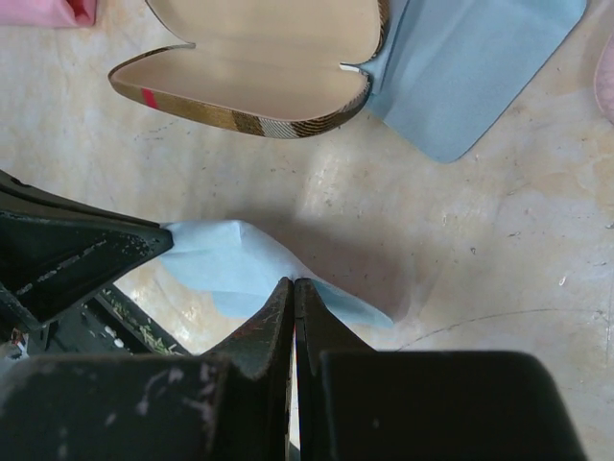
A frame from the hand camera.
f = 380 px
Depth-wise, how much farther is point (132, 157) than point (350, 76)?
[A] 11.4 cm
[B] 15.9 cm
[A]
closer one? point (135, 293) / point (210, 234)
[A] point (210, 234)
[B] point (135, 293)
[A]
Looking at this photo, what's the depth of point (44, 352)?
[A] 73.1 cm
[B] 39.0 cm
[B]
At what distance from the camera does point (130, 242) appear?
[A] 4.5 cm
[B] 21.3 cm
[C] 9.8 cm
[B]
